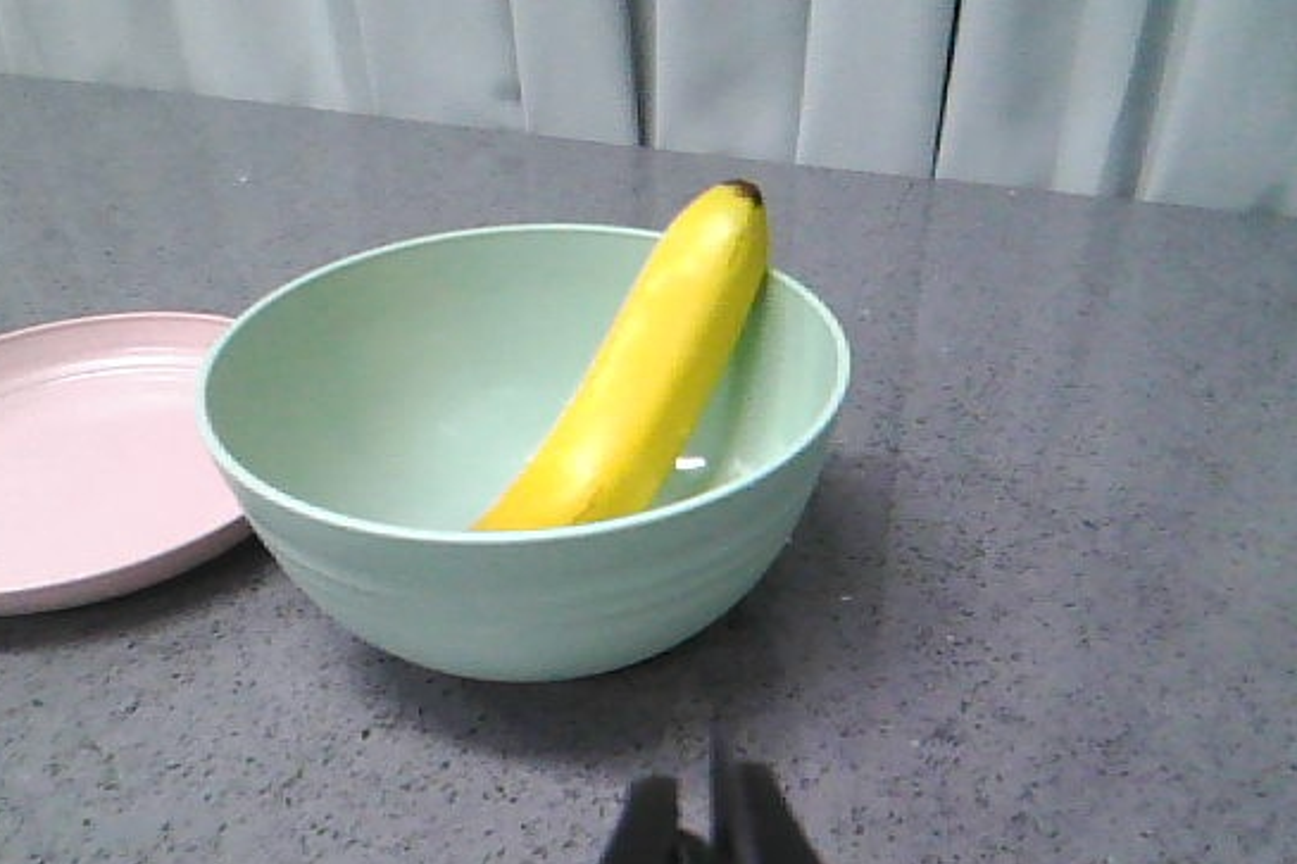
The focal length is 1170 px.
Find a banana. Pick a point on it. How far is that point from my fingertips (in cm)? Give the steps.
Where the fingertips would meet: pixel (713, 862), depth ≈ 11.7 cm
Banana: pixel (636, 365), depth ≈ 38.6 cm
Ahead = object depth - fingertip depth = 38.6 - 11.7 = 26.9 cm
Right of the fingertips ≈ -1.8 cm
Down from the fingertips ≈ -9.0 cm
Distance = √(ahead² + right² + down²) = √(26.9² + (-1.8)² + (-9.0)²) = 28.4 cm
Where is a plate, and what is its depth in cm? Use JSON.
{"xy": [48, 462], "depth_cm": 47.8}
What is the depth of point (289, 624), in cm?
40.4
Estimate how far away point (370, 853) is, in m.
0.327
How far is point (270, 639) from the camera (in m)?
0.398
